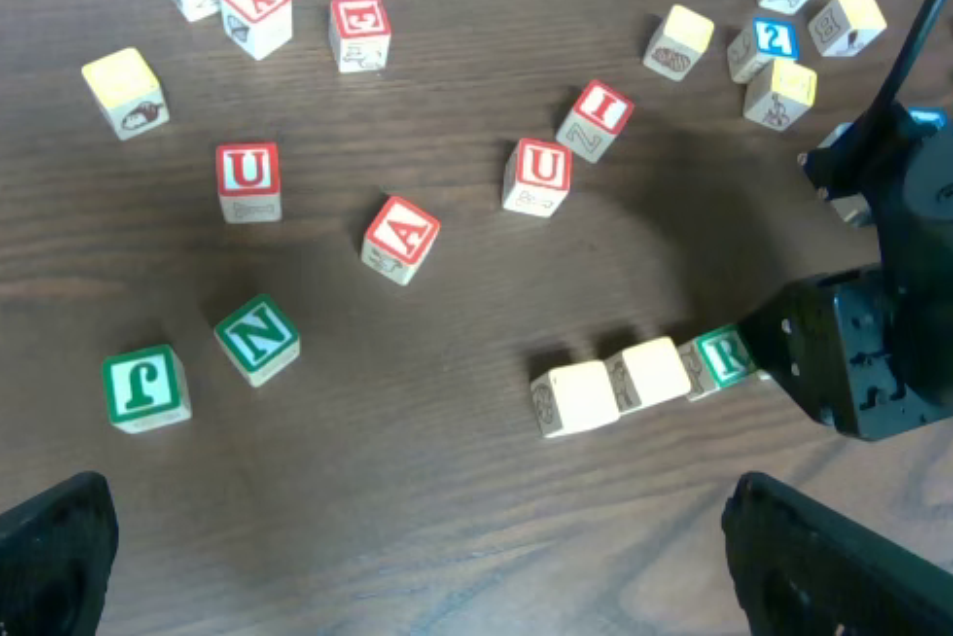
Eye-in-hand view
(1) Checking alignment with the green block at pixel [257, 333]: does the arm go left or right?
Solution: left
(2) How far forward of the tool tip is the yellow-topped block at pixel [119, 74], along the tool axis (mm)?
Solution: 268 mm
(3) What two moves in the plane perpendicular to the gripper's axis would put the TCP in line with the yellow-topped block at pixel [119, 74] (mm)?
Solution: 152 mm to the left and 28 mm up
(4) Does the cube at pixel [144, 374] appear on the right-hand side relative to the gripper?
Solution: no
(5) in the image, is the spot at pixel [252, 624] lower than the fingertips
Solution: yes
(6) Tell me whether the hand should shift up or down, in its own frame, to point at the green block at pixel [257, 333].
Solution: down
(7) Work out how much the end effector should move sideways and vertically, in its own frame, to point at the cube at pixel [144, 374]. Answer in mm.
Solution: 117 mm to the left and 82 mm down
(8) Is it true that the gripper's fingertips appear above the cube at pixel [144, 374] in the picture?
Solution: no
